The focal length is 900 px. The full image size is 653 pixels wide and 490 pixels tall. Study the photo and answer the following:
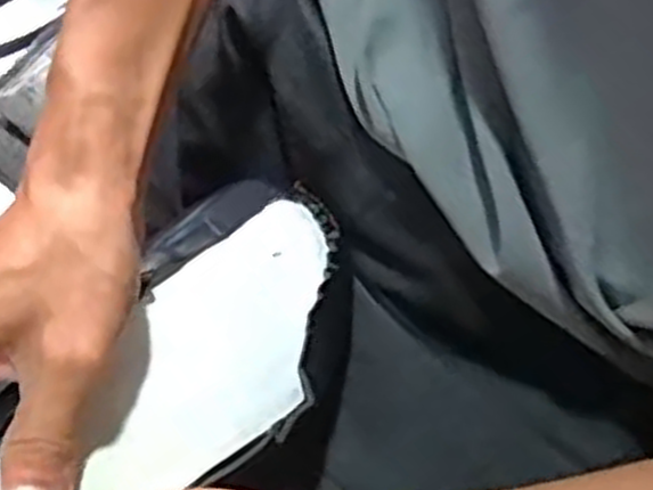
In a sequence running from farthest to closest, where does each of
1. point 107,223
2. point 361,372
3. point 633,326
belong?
point 361,372 > point 633,326 > point 107,223

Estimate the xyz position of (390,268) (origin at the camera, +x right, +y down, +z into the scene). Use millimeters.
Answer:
(27, 11, 462)

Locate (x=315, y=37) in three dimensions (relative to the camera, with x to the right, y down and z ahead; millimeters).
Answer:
(-8, -98, 441)

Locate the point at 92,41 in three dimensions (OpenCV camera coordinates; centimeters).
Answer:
(-8.5, -7.5, 32.4)

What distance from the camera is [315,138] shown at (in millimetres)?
454

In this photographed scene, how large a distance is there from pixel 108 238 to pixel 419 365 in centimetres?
19.4

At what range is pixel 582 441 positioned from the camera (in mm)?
447

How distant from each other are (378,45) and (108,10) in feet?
0.415

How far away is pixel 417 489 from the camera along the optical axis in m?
0.439

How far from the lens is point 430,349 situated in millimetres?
457

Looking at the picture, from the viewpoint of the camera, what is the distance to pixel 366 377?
45.1 centimetres

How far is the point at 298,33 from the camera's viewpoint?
44.2 cm

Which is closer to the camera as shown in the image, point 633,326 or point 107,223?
point 107,223

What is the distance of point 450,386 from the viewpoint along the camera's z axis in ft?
1.488

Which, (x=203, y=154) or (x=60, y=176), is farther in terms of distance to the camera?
(x=203, y=154)

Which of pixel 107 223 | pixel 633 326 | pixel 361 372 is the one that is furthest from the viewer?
pixel 361 372

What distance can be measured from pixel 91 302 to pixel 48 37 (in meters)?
0.380

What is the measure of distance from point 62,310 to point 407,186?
0.640 ft

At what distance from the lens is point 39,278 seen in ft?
0.975

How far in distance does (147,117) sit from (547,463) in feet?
0.781

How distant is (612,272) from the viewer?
0.395m

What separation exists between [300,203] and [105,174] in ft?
0.507
